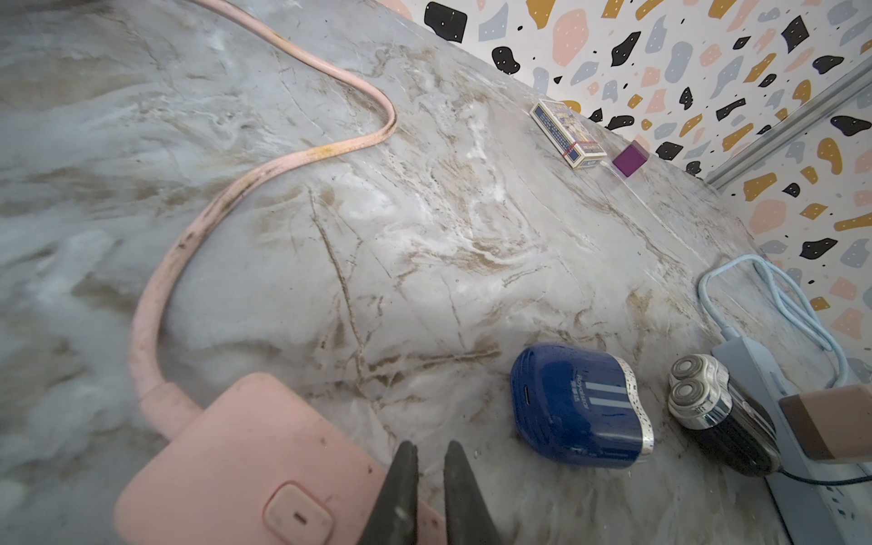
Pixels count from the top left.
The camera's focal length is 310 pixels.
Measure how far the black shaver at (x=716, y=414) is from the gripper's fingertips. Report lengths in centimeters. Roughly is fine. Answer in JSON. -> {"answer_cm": 21}
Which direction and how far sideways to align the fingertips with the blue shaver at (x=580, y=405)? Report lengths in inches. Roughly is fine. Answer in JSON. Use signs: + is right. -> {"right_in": 3}
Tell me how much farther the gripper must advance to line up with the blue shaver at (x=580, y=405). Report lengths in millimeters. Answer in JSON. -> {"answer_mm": 38}
